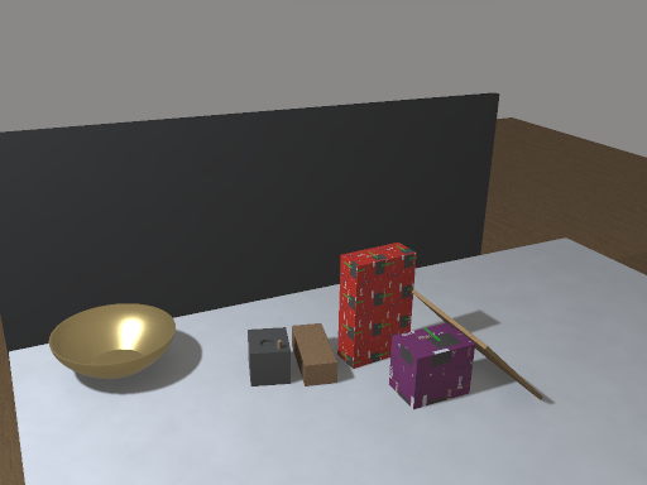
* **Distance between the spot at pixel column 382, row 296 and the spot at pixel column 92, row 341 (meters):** 0.447 m
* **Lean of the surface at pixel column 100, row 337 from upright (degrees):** 49°
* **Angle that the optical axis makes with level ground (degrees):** 23°
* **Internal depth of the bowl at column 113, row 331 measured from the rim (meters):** 0.054 m
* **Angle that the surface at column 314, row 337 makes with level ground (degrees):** 0°
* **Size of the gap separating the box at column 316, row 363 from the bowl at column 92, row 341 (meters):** 0.178 m
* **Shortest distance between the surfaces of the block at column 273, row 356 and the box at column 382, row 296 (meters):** 0.080 m
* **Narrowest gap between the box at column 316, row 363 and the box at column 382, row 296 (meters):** 0.018 m
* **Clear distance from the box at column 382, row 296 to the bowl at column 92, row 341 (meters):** 0.243 m
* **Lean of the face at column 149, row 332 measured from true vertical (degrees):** 46°
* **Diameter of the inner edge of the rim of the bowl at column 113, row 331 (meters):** 0.172 m
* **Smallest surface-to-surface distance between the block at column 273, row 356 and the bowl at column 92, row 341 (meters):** 0.106 m
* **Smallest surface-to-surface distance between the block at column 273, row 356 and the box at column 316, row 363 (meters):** 0.015 m
